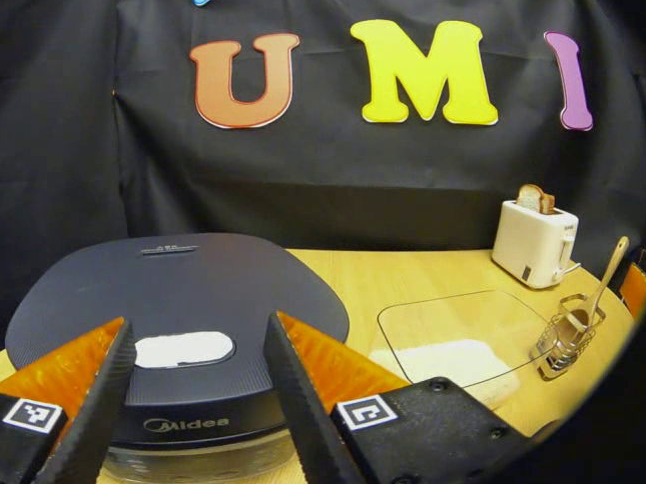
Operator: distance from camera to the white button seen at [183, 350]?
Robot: 5.8 in.
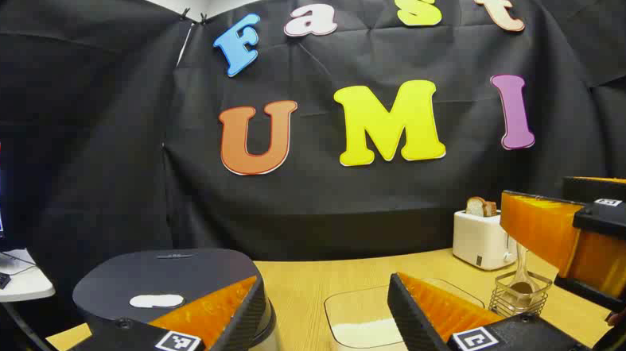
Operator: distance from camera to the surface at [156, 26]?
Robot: 31.7 in.
